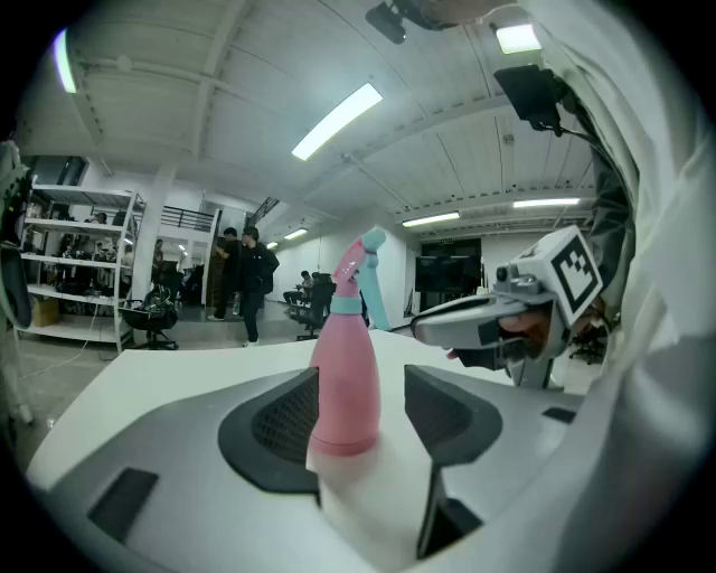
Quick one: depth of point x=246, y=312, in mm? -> 1935mm
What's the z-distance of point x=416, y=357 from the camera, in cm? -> 47.1cm
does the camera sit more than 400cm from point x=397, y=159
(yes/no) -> no
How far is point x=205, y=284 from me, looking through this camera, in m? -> 3.090m
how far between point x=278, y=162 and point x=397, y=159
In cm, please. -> 184.6cm
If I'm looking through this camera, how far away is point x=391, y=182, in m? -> 2.633m
